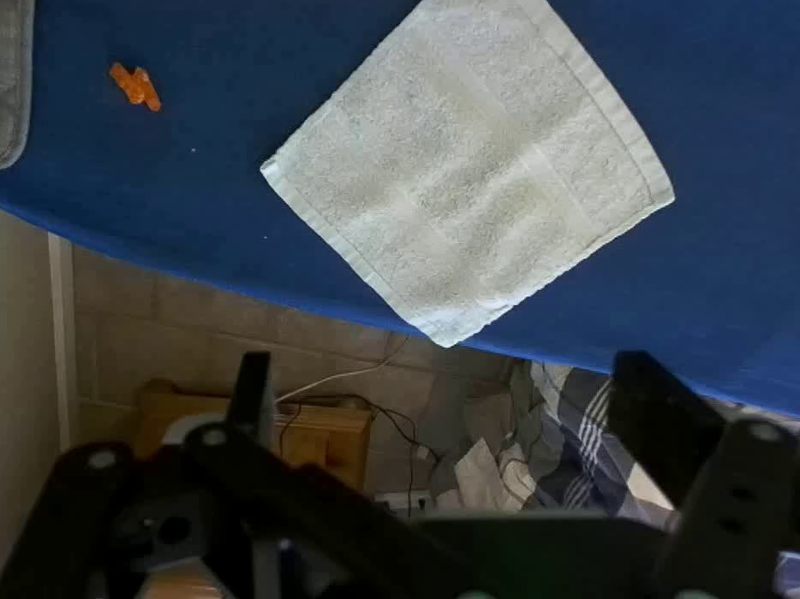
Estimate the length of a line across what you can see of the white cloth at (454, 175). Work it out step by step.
True span ≈ 23.1 cm
Edges: (348, 262), (594, 62)
Span in the image = √((594 − 348)² + (262 − 62)²) = 317 px
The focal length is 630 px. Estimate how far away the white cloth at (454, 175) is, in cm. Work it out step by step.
Distance from the camera = focal length × true span ÷ span in the image = 630 × 23.1 ÷ 317 = 45.9 cm
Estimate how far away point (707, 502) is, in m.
0.09
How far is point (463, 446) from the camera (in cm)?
163.6
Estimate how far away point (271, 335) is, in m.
1.64
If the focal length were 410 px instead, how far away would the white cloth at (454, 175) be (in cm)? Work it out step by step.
Distance from the camera = focal length × true span ÷ span in the image = 410 × 23.1 ÷ 317 = 29.9 cm
